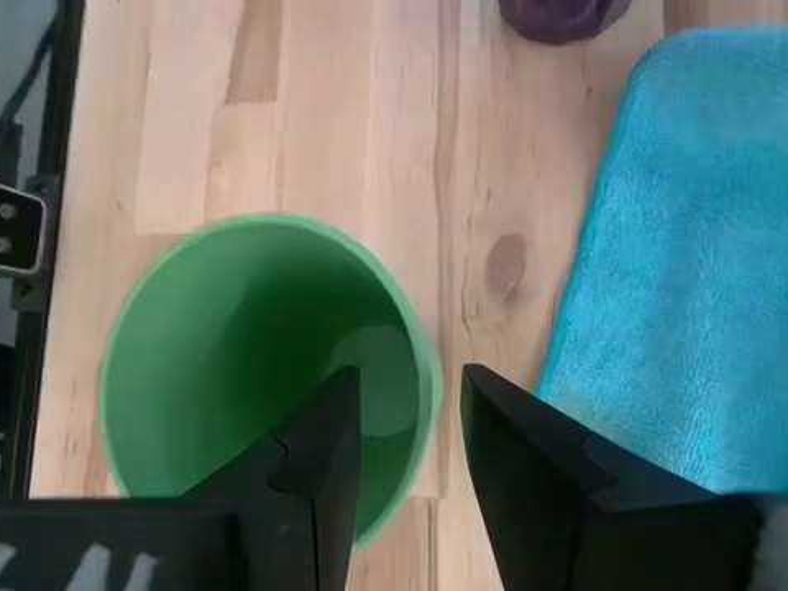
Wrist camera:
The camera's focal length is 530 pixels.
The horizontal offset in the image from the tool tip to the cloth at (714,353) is twelve centimetres right.
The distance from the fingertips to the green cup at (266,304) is nine centimetres.
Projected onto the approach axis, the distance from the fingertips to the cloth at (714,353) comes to eight centimetres.
